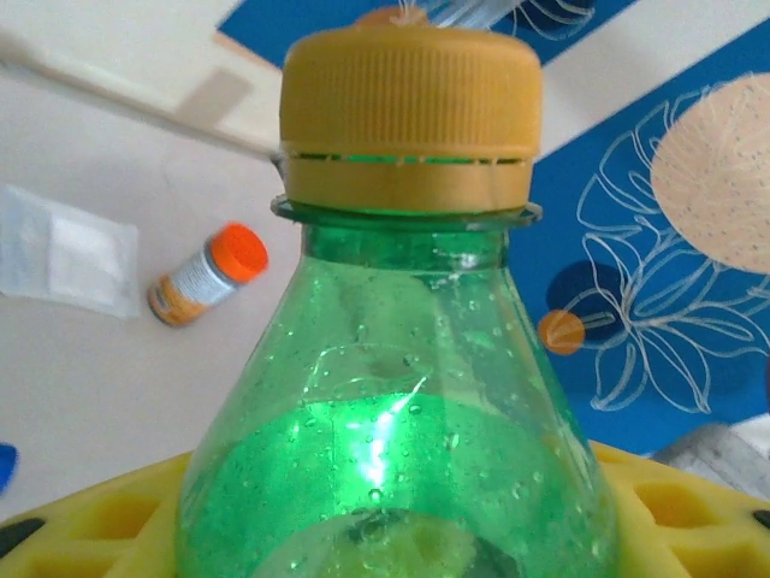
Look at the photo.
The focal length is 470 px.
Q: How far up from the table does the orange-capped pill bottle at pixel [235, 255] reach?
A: 108 mm
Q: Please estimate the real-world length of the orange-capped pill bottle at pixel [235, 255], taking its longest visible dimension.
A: 116 mm
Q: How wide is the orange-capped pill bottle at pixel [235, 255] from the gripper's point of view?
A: 46 mm
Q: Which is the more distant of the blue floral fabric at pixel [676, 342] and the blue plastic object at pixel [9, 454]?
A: the blue floral fabric
